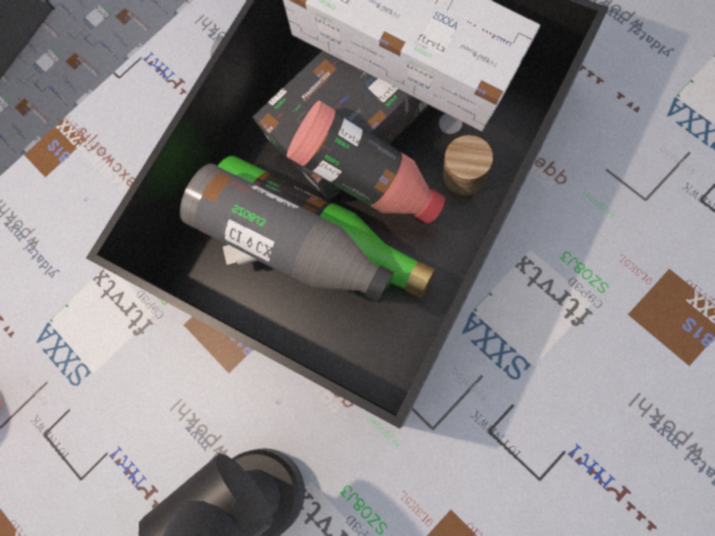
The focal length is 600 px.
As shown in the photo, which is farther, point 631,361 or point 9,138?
point 9,138

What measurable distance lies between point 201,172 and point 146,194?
0.194 feet

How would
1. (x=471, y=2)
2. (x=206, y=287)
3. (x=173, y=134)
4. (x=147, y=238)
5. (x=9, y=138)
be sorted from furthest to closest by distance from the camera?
(x=9, y=138) → (x=206, y=287) → (x=147, y=238) → (x=173, y=134) → (x=471, y=2)

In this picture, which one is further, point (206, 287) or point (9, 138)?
point (9, 138)

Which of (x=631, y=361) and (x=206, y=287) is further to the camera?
(x=206, y=287)

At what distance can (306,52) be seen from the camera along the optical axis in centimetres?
67.5

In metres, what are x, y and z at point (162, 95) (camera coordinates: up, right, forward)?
(0.196, -0.221, 0.683)

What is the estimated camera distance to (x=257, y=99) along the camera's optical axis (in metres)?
0.653

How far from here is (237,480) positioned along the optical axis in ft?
1.371

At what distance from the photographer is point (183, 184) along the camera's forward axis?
592 millimetres

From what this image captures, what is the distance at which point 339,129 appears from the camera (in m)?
0.510

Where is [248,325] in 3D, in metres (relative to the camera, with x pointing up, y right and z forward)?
(-0.058, -0.110, 0.607)

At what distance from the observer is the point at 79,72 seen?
67.88 inches

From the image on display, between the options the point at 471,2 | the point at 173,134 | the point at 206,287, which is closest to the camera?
the point at 471,2

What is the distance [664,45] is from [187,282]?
56.1 cm

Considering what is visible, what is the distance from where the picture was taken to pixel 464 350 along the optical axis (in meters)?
0.584

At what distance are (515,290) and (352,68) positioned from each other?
265 millimetres

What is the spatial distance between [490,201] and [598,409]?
224 mm

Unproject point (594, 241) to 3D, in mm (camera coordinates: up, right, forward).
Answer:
(26, 235, 596)

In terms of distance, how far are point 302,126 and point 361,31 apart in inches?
3.88

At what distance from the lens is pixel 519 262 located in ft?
1.964

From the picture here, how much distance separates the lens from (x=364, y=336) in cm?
59.3

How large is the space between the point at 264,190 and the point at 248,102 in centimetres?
15.5
